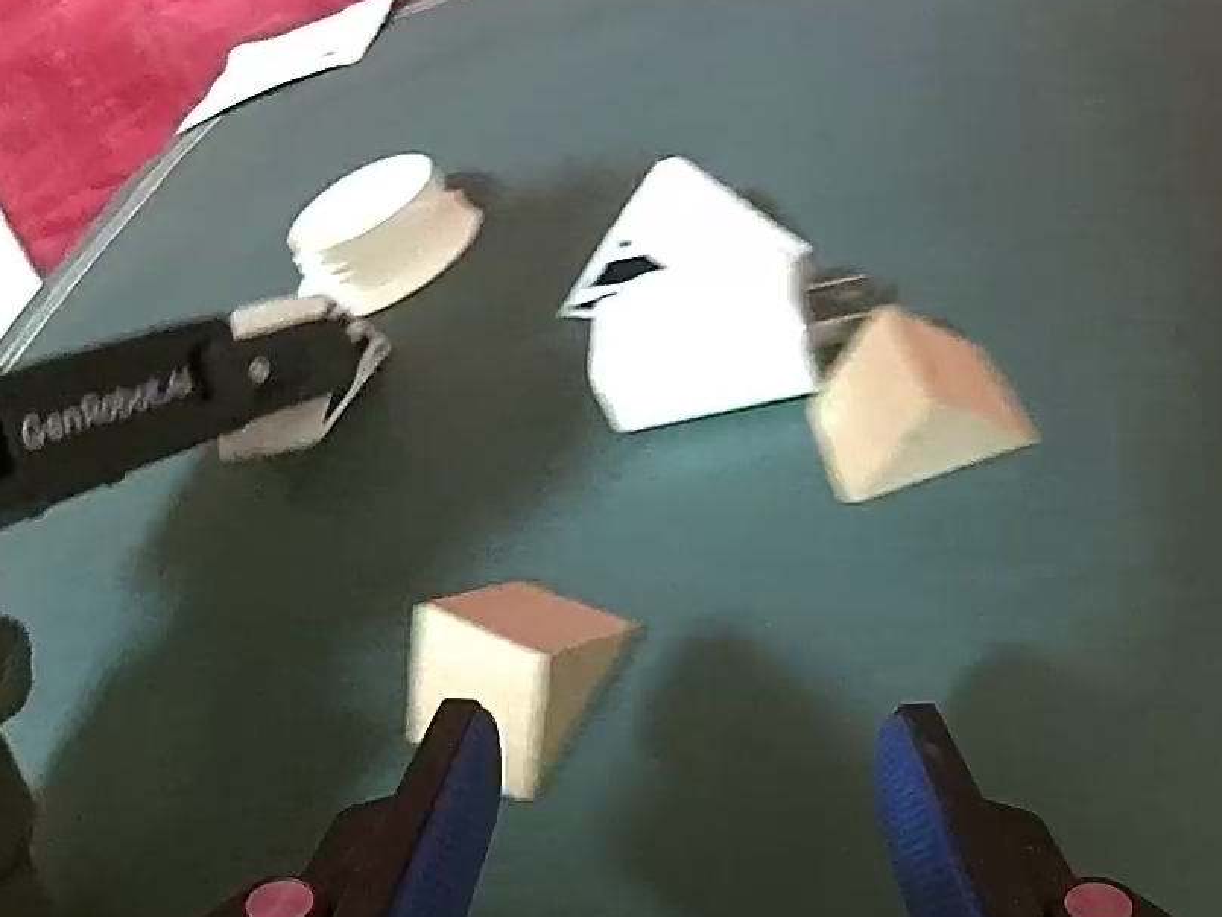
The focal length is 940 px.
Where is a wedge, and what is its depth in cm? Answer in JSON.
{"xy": [514, 682], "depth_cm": 15.5}
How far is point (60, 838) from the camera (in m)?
0.172
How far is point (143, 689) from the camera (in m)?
0.197
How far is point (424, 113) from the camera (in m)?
0.379
